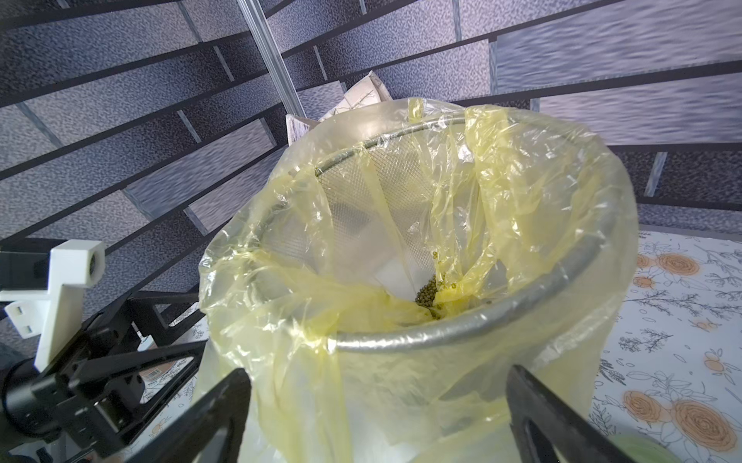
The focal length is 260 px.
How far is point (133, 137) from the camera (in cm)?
54.0
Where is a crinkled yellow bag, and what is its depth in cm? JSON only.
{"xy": [485, 198], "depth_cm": 23.9}
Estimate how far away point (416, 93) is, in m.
0.56
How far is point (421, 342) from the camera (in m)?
0.10
